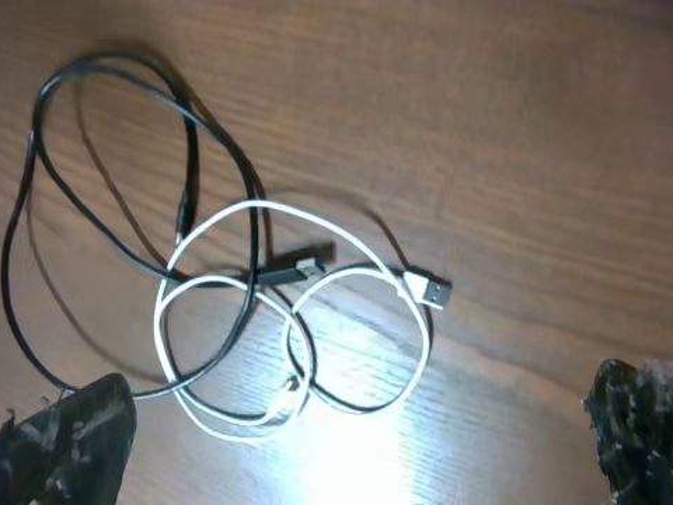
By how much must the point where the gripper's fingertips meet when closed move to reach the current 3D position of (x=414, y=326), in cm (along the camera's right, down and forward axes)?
(4.1, 0.7, 15.9)

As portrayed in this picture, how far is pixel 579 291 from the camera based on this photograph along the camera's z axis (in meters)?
0.225

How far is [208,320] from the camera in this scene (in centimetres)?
29.7

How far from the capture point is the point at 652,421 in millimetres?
74

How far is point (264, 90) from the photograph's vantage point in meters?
0.261

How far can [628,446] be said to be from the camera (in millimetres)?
81

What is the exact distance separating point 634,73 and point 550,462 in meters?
0.201

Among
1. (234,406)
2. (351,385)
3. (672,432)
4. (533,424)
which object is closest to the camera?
(672,432)

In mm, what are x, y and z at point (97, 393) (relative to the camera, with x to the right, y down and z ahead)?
(-44, 26, 85)

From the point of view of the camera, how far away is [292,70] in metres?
0.254

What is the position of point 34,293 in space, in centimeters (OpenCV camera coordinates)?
(-22.3, 3.1, 34.1)

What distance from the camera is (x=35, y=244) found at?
333 mm

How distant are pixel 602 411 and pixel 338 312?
0.186 meters

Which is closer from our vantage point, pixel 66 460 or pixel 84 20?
pixel 66 460

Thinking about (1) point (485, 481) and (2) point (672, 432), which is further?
(1) point (485, 481)

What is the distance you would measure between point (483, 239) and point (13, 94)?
1.077ft

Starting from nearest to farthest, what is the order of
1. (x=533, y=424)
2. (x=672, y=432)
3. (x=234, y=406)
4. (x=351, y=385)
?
(x=672, y=432)
(x=533, y=424)
(x=351, y=385)
(x=234, y=406)

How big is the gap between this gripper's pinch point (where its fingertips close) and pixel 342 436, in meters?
0.200

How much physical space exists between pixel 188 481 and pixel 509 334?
0.244 m

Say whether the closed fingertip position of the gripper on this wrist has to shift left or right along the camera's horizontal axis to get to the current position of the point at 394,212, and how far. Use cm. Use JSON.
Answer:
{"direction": "right", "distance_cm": 2.9}

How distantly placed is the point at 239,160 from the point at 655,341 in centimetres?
24.2

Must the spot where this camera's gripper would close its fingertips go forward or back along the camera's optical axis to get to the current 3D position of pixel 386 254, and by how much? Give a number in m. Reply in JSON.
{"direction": "forward", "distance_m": 0.158}

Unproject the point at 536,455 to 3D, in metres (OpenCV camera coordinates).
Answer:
(0.109, 0.110, 0.244)

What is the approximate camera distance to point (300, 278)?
10.46 inches

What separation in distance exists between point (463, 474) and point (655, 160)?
194 millimetres

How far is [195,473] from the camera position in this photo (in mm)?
319

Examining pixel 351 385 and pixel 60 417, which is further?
pixel 351 385
